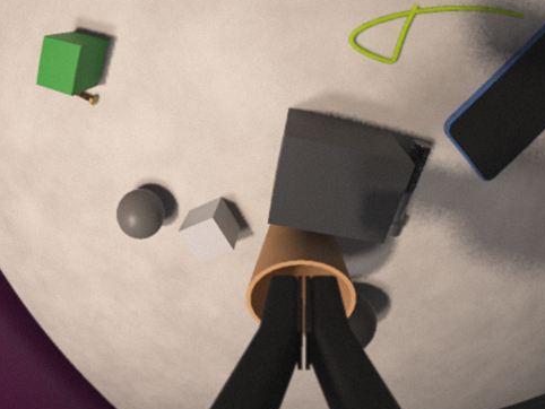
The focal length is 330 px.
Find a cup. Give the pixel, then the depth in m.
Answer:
(297, 251), 0.201 m

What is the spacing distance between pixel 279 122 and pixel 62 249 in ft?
0.93

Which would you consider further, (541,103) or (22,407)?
(22,407)

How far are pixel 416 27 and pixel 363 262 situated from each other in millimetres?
215

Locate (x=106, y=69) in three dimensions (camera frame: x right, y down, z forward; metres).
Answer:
(-0.135, -0.109, 0.231)

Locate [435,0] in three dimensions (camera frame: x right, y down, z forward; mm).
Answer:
(112, -150, 188)

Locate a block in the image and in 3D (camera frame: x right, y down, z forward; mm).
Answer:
(338, 177), at (38, -16, 189)

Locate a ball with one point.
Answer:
(140, 214)

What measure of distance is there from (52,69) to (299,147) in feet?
0.62

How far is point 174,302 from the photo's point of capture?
0.35 metres

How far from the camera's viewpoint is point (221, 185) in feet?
0.91

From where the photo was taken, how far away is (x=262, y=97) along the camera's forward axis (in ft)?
0.78

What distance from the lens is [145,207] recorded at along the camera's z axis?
0.25 metres

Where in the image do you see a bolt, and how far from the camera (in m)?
(420,159), 0.232 m

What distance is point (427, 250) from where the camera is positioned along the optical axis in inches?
11.60

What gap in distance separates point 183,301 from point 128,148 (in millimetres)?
178

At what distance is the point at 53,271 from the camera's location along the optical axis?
348 millimetres

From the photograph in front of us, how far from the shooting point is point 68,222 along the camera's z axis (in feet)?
1.01

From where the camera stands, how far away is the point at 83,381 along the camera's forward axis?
52.6 cm
